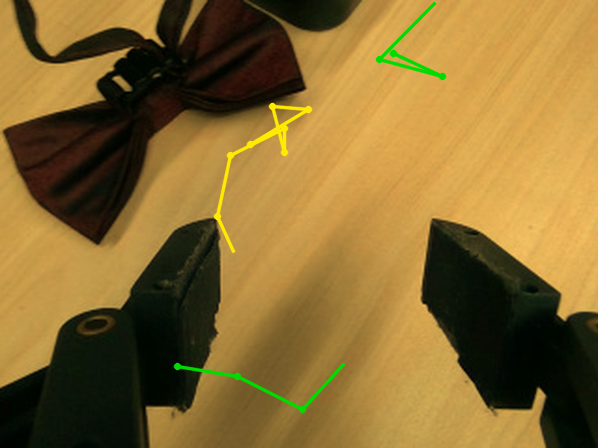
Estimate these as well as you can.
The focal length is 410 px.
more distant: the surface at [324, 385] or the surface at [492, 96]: The surface at [492, 96].
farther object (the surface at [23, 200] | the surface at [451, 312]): The surface at [23, 200].
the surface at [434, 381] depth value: 14.7 cm.
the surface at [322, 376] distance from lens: 14.7 cm.
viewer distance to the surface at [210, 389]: 14.5 cm.
